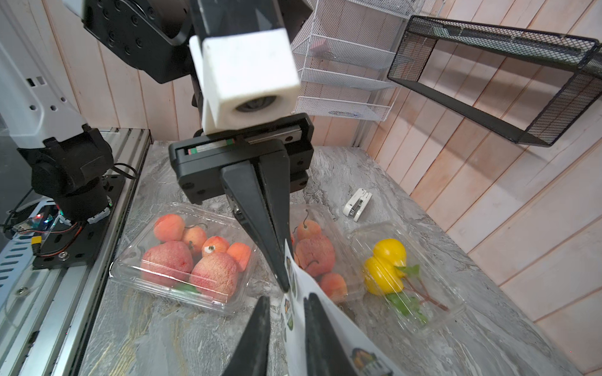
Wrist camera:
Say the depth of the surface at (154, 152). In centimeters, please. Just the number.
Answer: 54.0
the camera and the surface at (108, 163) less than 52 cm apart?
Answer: yep
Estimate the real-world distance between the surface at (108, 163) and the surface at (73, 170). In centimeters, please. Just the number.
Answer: 5.2
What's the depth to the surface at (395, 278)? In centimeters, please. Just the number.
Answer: 36.9
